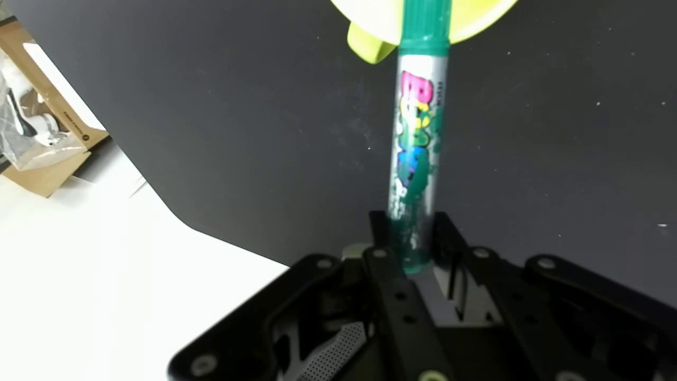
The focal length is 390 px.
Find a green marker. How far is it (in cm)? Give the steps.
Pixel: (424, 44)
Edge pixels: (393, 133), (441, 137)
Apparent span = √((441 − 393)² + (137 − 133)²) = 48 px
Real span ≈ 1.8 cm
Distance from the camera = focal length × real span / apparent span = 390 × 1.8 / 48 = 14.6 cm
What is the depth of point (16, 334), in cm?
150.3
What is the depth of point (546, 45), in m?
0.215
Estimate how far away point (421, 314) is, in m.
0.091
